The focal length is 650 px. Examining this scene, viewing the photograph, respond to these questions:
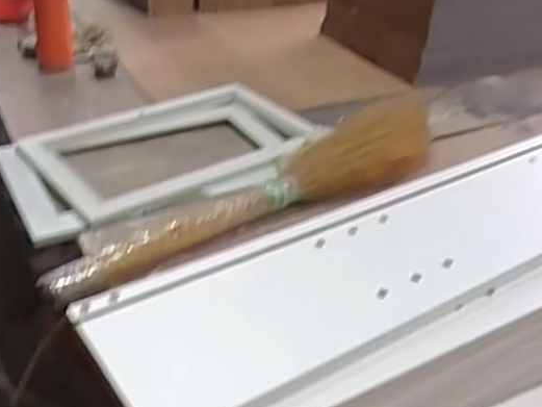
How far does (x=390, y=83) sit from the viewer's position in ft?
4.13

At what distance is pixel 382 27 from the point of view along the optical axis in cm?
134.3

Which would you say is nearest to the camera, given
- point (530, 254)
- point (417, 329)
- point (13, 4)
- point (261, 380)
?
point (261, 380)

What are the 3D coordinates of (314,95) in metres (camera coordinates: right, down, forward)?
(0.083, -0.207, 1.250)

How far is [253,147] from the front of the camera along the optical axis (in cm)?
101.1

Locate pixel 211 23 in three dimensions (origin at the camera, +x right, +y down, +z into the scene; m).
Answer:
(-0.149, -0.451, 1.616)

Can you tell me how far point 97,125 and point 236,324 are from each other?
28.00 inches

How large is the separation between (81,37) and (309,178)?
2.356 feet

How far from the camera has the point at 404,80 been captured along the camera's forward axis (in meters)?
1.29

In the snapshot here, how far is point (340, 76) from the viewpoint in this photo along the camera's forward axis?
128.5 cm

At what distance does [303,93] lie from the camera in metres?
1.25

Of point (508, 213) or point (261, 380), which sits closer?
point (261, 380)

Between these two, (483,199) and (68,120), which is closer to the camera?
(483,199)

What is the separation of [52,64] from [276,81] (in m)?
0.44

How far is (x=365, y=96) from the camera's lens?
1.24m

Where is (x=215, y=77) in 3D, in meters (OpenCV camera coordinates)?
(-0.112, -0.255, 1.309)

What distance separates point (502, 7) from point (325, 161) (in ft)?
2.39

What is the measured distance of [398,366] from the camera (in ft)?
1.34

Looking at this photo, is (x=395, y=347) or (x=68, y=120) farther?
(x=68, y=120)

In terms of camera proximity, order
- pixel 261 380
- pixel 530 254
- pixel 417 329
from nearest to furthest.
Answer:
pixel 261 380 < pixel 417 329 < pixel 530 254

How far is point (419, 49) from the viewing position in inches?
49.98

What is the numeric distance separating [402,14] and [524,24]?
281 millimetres

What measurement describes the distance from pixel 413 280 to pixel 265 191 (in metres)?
0.40
